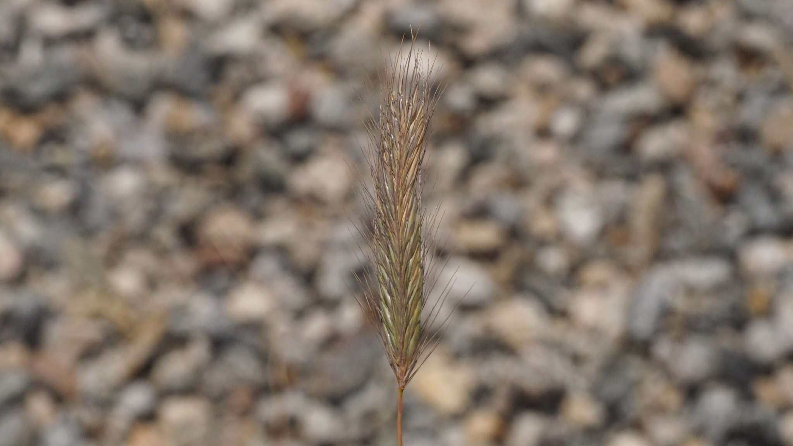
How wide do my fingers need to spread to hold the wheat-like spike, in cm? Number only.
1.4

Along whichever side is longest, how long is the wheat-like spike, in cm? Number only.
6.1

